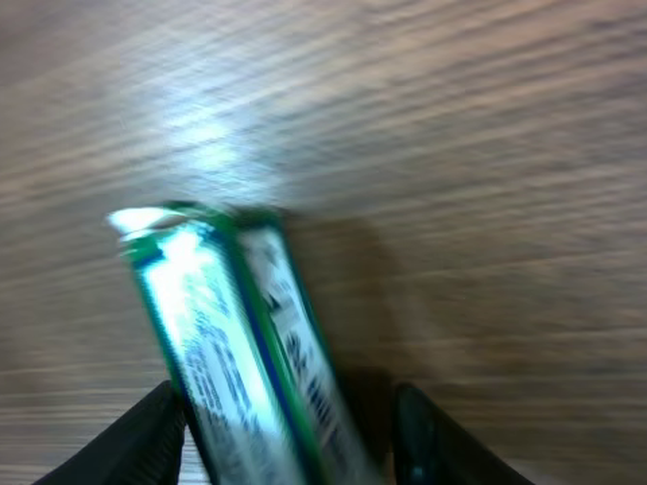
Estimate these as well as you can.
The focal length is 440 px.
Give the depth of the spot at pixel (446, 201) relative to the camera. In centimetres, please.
~9.4 cm.
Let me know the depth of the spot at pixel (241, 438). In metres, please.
~0.078 m.
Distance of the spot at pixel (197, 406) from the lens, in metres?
~0.080 m.
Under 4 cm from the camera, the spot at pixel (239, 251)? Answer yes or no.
No.
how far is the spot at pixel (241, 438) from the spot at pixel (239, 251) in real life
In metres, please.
~0.034 m.
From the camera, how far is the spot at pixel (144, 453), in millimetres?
~68 mm.
